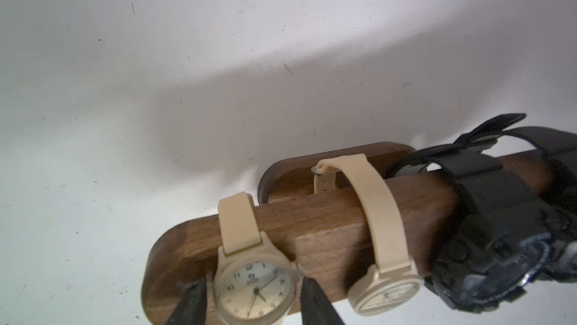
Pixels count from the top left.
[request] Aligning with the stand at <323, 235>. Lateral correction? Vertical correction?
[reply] Right by 0.027 metres and up by 0.016 metres
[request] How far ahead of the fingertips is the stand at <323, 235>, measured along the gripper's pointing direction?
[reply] 0.011 metres
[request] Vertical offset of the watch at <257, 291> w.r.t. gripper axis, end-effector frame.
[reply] Up by 0.004 metres
